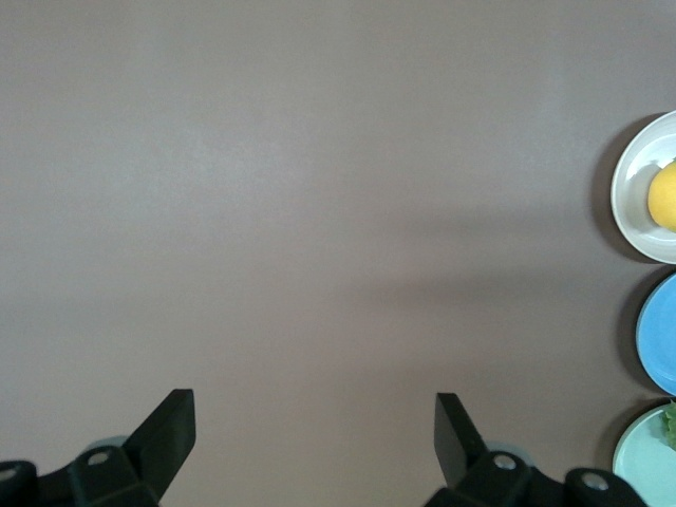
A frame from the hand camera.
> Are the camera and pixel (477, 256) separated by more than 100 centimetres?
no
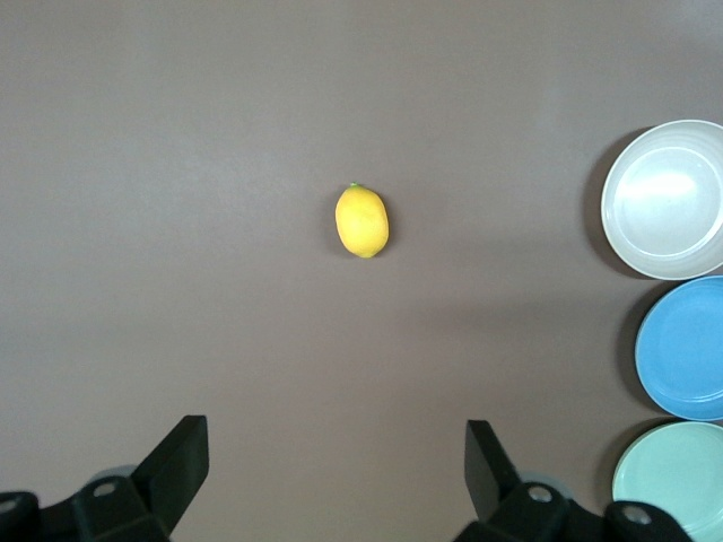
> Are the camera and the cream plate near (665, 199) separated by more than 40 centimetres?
yes
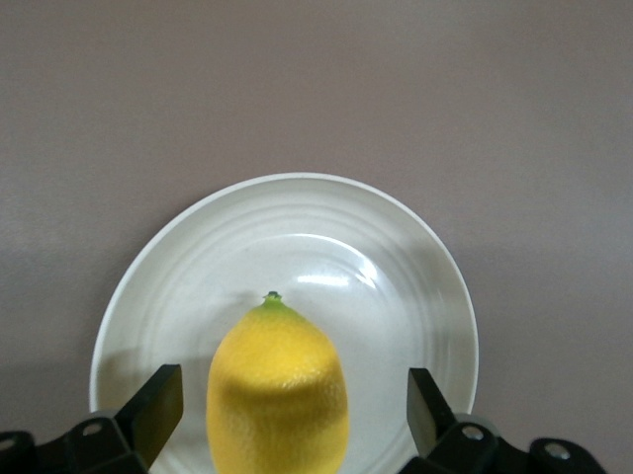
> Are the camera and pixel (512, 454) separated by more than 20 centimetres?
no
